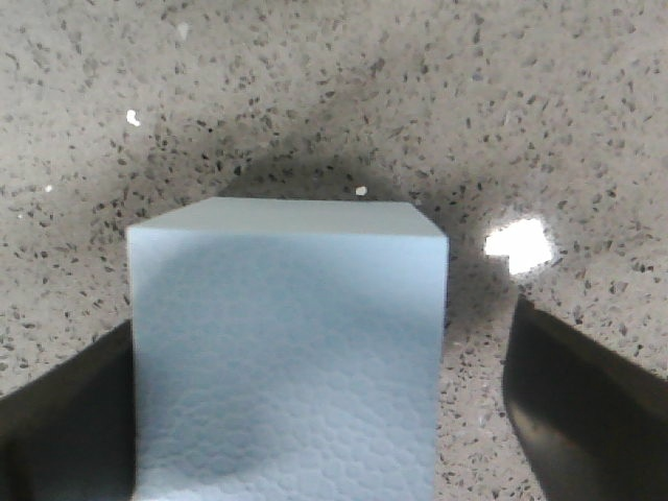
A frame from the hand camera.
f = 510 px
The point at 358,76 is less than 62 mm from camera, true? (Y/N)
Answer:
N
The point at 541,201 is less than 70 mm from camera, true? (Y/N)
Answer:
N
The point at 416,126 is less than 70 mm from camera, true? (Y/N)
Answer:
N
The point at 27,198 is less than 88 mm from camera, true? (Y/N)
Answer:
N
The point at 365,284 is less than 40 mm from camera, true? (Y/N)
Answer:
N
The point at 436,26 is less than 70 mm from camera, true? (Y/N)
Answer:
N
